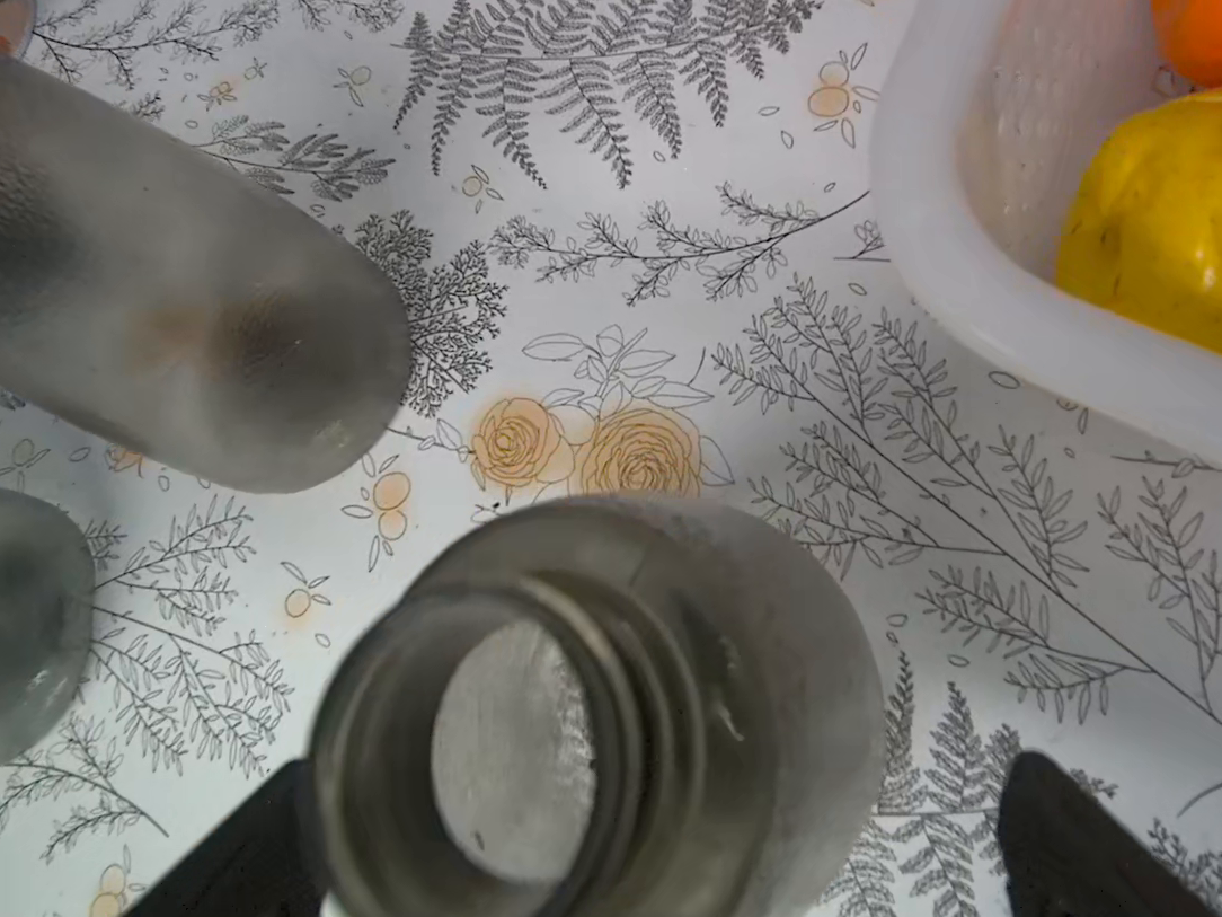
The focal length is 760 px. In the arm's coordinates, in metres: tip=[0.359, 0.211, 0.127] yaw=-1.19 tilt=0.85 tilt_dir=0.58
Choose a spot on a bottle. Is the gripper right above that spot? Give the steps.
Bottle: pixel (3, 213)
Going straight down, the gripper lands at: (754, 738)
Error right in the image ≈ -0.124 m
Error up in the image ≈ 0.087 m
Image right, in the arm's axes = (cos(yaw), sin(yaw)) = (cos(-1.19), sin(-1.19)) = (0.372, -0.928)
Image up, in the arm's axes = (-sin(yaw), cos(yaw)) = (0.928, 0.372)
Move = error right * image right + error up * image up = -0.124 * (0.372, -0.928) + 0.087 * (0.928, 0.372) = (0.035, 0.147) m
Goal = tip + move = (0.359, 0.211) + (0.035, 0.147) = (0.394, 0.358) m
Length of the move = sqrt(0.035^2 + 0.147^2) = 0.151 m
Lined up (within 0.02 m)? 0.151 >= 0.02, so no
